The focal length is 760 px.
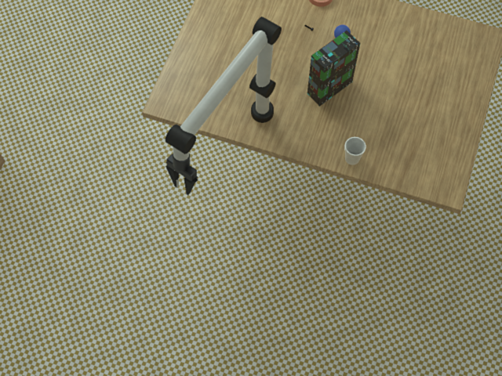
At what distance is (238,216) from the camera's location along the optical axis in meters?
3.350

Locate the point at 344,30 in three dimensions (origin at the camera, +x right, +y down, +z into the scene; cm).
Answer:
(31.7, -53.4, 256.3)

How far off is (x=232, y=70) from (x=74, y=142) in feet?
5.436

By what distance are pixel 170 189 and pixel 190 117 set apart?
143.2 centimetres

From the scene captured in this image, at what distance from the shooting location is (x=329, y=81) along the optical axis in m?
2.399

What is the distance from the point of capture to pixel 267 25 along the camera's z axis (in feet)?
6.836

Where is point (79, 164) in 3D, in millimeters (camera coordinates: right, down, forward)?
(-783, -106, 3463)

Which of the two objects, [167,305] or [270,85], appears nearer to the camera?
[270,85]

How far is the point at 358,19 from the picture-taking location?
264.8cm

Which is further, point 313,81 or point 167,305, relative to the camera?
point 167,305

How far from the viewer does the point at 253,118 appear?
247.9 cm

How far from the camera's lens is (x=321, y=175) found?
3.428 meters

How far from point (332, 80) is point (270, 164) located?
1086 mm

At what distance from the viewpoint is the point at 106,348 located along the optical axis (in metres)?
3.115

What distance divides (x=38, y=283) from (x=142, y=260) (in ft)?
1.479

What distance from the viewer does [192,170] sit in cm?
209.9

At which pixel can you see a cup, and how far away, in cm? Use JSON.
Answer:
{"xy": [354, 150], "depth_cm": 241.6}

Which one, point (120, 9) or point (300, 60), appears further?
point (120, 9)
